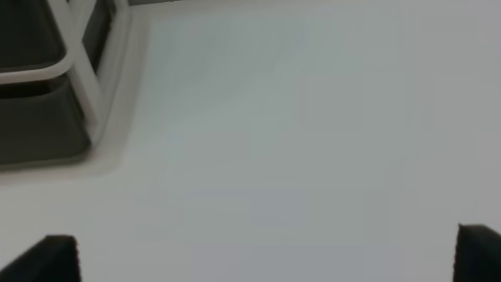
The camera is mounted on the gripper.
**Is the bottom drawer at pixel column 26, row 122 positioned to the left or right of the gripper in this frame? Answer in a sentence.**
The side of the gripper that the bottom drawer at pixel column 26, row 122 is on is the left.

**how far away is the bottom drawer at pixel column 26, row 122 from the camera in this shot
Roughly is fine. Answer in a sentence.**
The z-distance from the camera to the bottom drawer at pixel column 26, row 122 is 474 mm.

